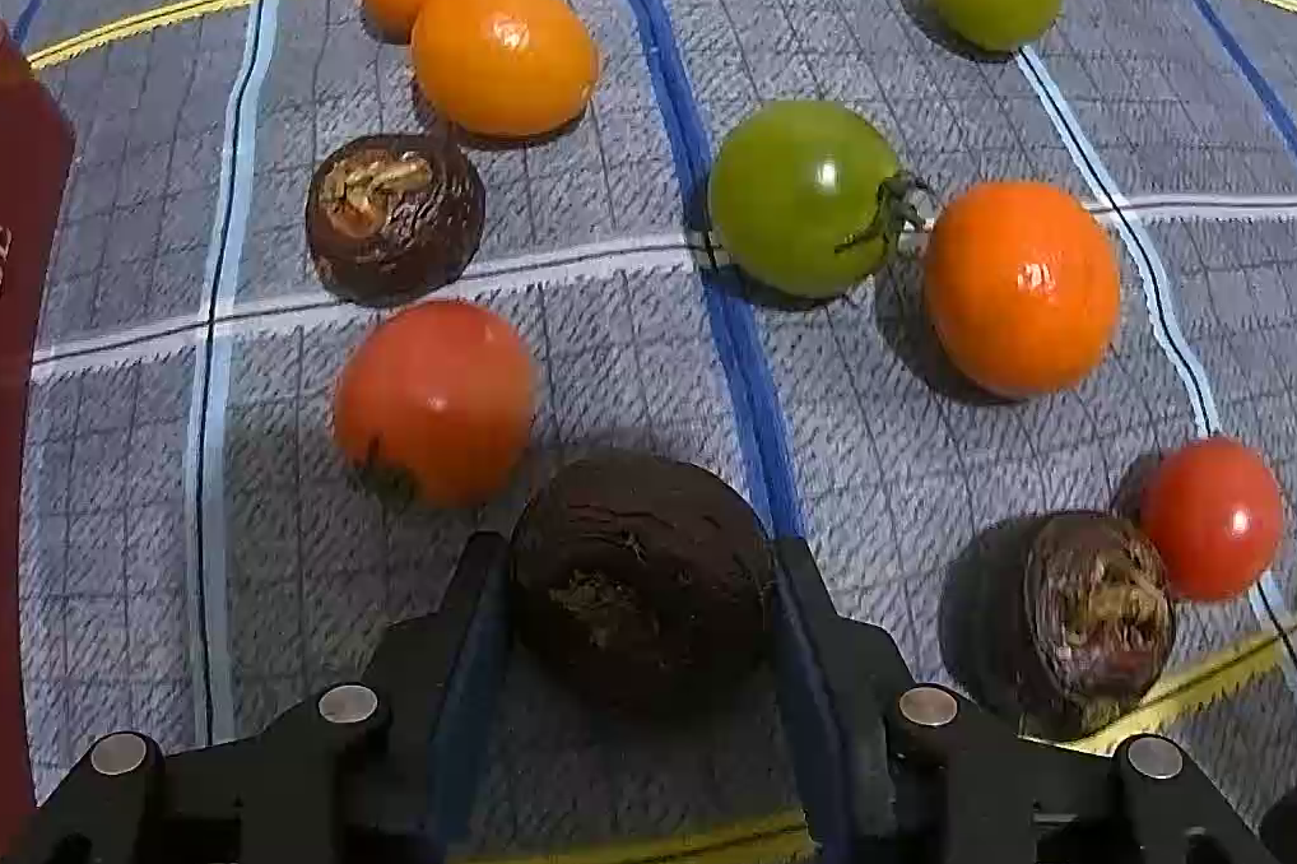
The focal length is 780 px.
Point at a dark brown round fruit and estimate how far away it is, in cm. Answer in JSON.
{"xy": [641, 567], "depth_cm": 10.0}
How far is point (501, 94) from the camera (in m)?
0.150
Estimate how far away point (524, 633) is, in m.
0.111
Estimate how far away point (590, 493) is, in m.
0.105
